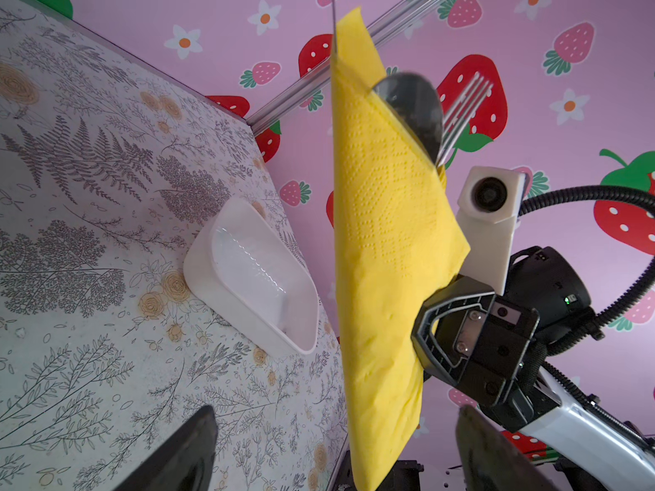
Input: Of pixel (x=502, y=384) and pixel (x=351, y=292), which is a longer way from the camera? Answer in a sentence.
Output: My answer is pixel (x=502, y=384).
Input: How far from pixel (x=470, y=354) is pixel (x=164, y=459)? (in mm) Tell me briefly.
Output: About 175 mm apart.
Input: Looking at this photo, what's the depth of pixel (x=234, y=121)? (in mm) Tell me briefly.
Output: Close to 667 mm.
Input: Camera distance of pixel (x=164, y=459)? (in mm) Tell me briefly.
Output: 69 mm or so.
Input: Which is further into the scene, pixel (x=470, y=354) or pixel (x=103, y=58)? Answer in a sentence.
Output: Pixel (x=103, y=58) is further away.
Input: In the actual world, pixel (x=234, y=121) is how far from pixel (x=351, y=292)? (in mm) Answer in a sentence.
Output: My estimate is 664 mm.
